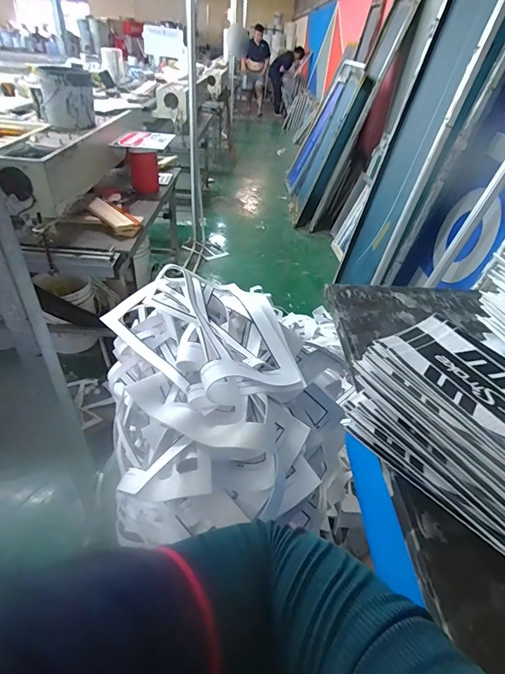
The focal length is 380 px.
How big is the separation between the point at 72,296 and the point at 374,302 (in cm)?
176.9

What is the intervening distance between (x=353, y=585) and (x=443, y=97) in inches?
77.91

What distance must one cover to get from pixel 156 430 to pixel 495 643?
1.391 ft

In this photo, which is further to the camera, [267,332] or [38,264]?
[38,264]

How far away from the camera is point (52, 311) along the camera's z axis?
1974 mm

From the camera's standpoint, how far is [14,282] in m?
0.672

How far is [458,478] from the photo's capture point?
31.5cm

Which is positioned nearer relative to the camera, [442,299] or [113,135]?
[442,299]

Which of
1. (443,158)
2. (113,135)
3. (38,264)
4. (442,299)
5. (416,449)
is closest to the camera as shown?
(416,449)

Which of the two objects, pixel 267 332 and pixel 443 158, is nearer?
pixel 267 332

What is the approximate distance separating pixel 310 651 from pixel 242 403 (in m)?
0.356

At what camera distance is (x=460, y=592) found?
0.906ft

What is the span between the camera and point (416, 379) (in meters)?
0.352

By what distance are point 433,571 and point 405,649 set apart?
0.456 feet

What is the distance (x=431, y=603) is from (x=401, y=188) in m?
2.055

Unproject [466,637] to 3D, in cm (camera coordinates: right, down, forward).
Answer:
(14.5, 20.3, 25.7)

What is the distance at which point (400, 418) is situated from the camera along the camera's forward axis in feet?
1.159

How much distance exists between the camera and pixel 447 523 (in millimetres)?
317

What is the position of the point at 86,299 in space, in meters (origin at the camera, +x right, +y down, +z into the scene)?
(-0.880, -0.198, 2.007)

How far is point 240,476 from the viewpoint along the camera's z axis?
0.507m

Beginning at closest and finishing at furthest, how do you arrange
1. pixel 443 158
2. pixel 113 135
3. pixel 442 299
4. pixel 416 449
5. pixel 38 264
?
pixel 416 449, pixel 442 299, pixel 38 264, pixel 443 158, pixel 113 135

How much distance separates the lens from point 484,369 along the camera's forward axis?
358 millimetres

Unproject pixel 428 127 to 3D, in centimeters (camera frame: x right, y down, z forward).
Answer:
(80.0, -95.2, 172.0)
